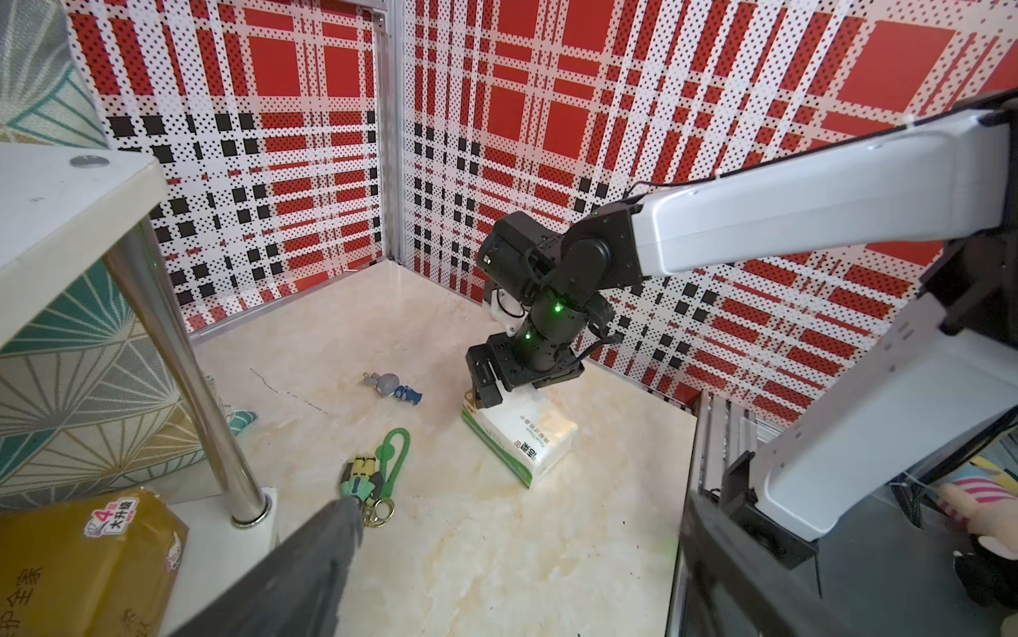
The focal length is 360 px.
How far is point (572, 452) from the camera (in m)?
0.500
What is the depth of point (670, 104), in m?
0.503
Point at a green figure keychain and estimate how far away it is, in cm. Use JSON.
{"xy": [387, 452], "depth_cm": 45.0}
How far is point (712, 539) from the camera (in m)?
0.077
